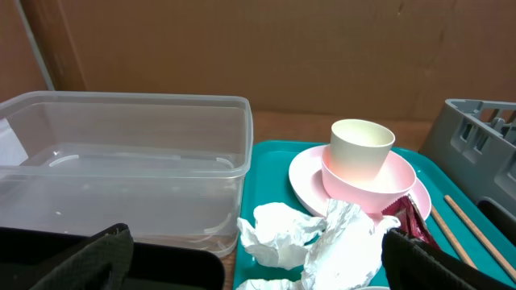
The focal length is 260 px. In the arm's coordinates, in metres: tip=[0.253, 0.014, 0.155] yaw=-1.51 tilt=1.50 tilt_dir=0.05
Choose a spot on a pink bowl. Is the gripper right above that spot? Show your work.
Pink bowl: at (391, 179)
Spot straight below the gripper: below the picture
Gap right in the picture ~ 0.189 m
Gap up in the picture ~ 0.217 m
Picture right, in the arm's axes = (cos(yaw), sin(yaw)) = (cos(-1.51), sin(-1.51)) = (0.061, -0.998)
Picture up, in the arm's axes = (-sin(yaw), cos(yaw)) = (0.998, 0.061)
Move = gap right * picture right + gap up * picture up = 0.189 * (0.061, -0.998) + 0.217 * (0.998, 0.061) = (0.228, -0.175) m
Goal = tip + move = (0.253, 0.014) + (0.228, -0.175) = (0.481, -0.161) m
Distance to move = sqrt(0.228**2 + (-0.175)**2) = 0.287 m
Lined up (within 0.02 m)? 0.287 >= 0.02, so no
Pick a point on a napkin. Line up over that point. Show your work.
Napkin: at (322, 242)
Spot straight below the gripper: below the picture
Gap right in the picture ~ 0.056 m
Gap up in the picture ~ 0.072 m
Picture right, in the arm's axes = (cos(yaw), sin(yaw)) = (cos(-1.51), sin(-1.51)) = (0.061, -0.998)
Picture up, in the arm's axes = (-sin(yaw), cos(yaw)) = (0.998, 0.061)
Move = gap right * picture right + gap up * picture up = 0.056 * (0.061, -0.998) + 0.072 * (0.998, 0.061) = (0.075, -0.051) m
Goal = tip + move = (0.253, 0.014) + (0.075, -0.051) = (0.328, -0.037) m
Distance to move = sqrt(0.075**2 + (-0.051)**2) = 0.091 m
Lined up to begin with (within 0.02 m)? 0.091 >= 0.02, so no
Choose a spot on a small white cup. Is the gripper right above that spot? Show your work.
Small white cup: at (362, 149)
Spot straight below the gripper: below the picture
Gap right in the picture ~ 0.125 m
Gap up in the picture ~ 0.194 m
Picture right, in the arm's axes = (cos(yaw), sin(yaw)) = (cos(-1.51), sin(-1.51)) = (0.061, -0.998)
Picture up, in the arm's axes = (-sin(yaw), cos(yaw)) = (0.998, 0.061)
Move = gap right * picture right + gap up * picture up = 0.125 * (0.061, -0.998) + 0.194 * (0.998, 0.061) = (0.201, -0.113) m
Goal = tip + move = (0.253, 0.014) + (0.201, -0.113) = (0.454, -0.099) m
Distance to move = sqrt(0.201**2 + (-0.113)**2) = 0.231 m
Lined up (within 0.02 m)? 0.231 >= 0.02, so no
